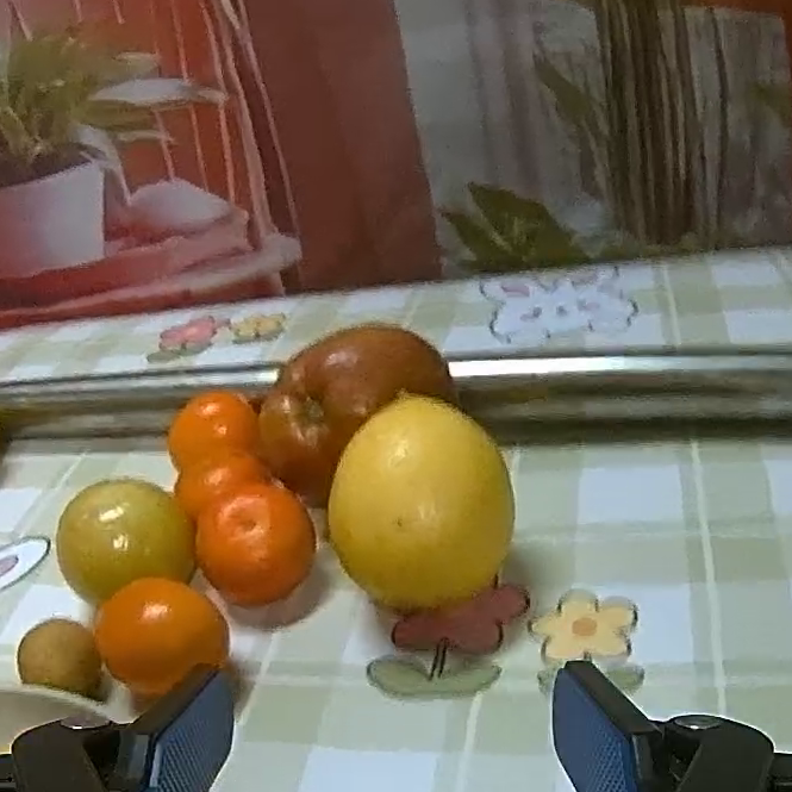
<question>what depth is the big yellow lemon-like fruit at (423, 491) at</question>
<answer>24.4 centimeters</answer>
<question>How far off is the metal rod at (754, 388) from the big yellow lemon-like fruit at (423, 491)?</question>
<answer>14.1 centimeters</answer>
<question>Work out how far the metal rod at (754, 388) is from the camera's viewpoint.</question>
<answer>30.4 centimeters</answer>
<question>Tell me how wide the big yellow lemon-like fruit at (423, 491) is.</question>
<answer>5.2 centimeters</answer>
